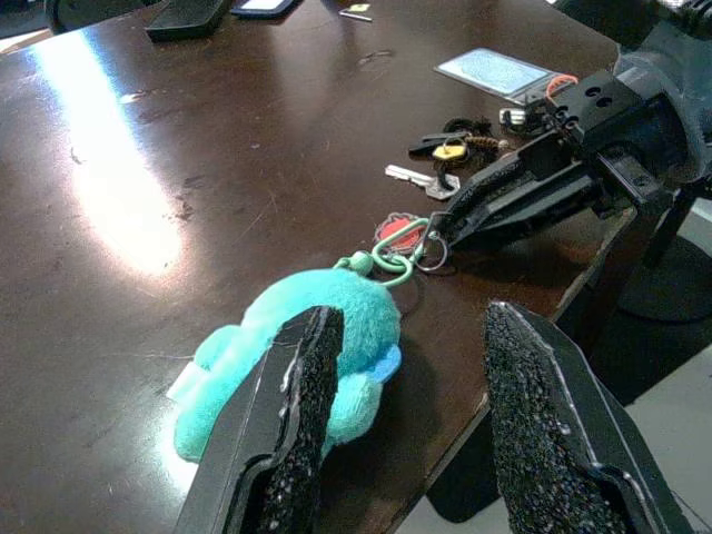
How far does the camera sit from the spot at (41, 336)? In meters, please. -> Its depth is about 0.24 m.
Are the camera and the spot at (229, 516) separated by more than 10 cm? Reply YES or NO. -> NO
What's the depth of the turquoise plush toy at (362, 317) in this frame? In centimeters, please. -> The camera is 17 cm from the turquoise plush toy at (362, 317).
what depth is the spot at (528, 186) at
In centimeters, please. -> Maybe 22 cm.
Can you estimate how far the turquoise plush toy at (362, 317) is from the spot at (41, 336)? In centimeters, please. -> They're about 18 cm apart.
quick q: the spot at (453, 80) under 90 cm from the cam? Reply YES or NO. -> YES
